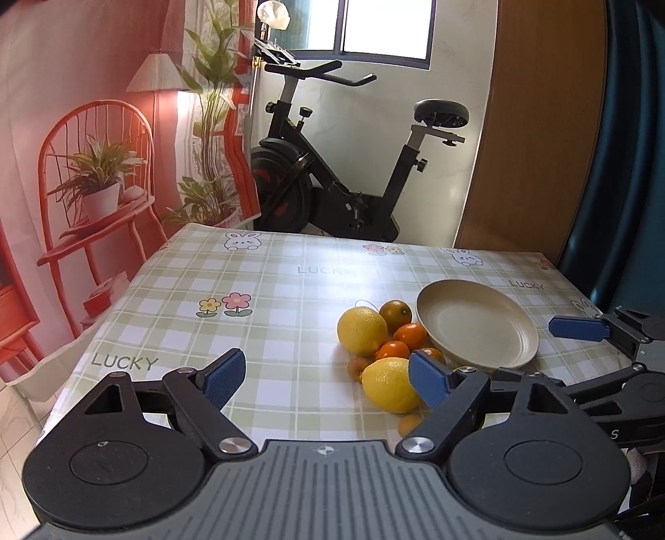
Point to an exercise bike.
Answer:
[333, 175]

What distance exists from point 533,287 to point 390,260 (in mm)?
306

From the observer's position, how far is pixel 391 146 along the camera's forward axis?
131.0 cm

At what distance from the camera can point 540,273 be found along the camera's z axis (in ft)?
1.890

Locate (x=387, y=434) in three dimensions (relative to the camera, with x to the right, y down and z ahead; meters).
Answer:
(0.060, 0.147, 0.269)

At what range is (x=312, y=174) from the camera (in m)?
1.279

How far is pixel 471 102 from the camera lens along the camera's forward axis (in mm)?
1055

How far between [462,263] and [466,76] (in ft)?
3.248

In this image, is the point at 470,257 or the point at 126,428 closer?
the point at 126,428

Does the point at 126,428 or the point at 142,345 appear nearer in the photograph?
the point at 126,428

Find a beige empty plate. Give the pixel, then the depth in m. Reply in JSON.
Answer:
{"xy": [515, 357], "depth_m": 0.353}

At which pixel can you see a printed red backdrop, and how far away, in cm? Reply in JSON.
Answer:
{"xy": [104, 146], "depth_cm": 60.3}

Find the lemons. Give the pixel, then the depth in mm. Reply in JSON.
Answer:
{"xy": [363, 330], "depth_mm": 329}

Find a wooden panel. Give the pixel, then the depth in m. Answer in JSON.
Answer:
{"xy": [540, 125], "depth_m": 0.548}

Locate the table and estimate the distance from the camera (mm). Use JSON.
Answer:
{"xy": [249, 291], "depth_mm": 443}

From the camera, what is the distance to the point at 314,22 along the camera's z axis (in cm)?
122.0

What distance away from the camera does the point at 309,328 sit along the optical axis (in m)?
0.388

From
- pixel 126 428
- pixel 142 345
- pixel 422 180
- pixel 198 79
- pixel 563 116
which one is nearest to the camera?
pixel 126 428

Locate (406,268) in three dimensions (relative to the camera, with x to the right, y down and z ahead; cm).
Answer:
(14.2, -2.2, 53.9)

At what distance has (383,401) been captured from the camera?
0.901 feet

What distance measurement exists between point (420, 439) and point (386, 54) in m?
1.647

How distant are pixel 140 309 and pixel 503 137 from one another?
2.725 ft

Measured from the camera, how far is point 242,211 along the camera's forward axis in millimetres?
1249
